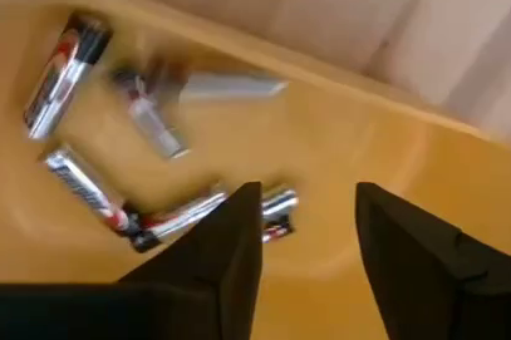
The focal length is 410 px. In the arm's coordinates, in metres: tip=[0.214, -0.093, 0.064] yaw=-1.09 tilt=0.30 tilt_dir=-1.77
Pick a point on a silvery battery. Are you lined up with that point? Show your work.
Silvery battery: pixel (86, 34)
Going straight down, the gripper lands at: (254, 86)
Error right in the image ≈ -0.061 m
Error up in the image ≈ 0.028 m
Image right, in the arm's axes = (cos(yaw), sin(yaw)) = (cos(-1.09), sin(-1.09)) = (0.462, -0.887)
Image up, in the arm's axes = (-sin(yaw), cos(yaw)) = (0.887, 0.462)
Move = error right * image right + error up * image up = -0.061 * (0.462, -0.887) + 0.028 * (0.887, 0.462) = (-0.003, 0.067) m
Target = tip + move = (0.214, -0.093) + (-0.003, 0.067) = (0.211, -0.026) m
Distance to move = sqrt((-0.003)^2 + 0.067^2) = 0.067 m
Lined up (within 0.02 m)? 0.067 >= 0.02, so no
